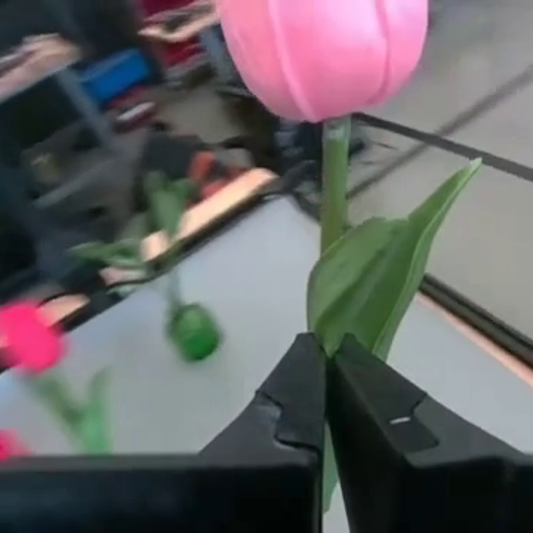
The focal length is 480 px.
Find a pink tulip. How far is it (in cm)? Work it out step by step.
Pixel: (324, 52)
Opposite edges: (234, 60), (418, 60)
Size in the image = 418 − 234 = 184 px
Real size ≈ 3.6 cm
Depth = focal length × real size / size in the image = 480 × 3.6 / 184 = 9.4 cm
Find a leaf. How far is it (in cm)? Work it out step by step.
Pixel: (366, 274)
Opposite edges: (350, 230), (424, 267)
Size in the image = √((424 − 350)² + (267 − 230)²) = 83 px
Real size ≈ 2.0 cm
Depth = focal length × real size / size in the image = 480 × 2.0 / 83 = 11.6 cm
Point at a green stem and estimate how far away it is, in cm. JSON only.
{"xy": [333, 212], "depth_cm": 10.9}
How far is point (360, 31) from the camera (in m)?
0.086
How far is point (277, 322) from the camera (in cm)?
65.4
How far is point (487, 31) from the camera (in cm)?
309.3
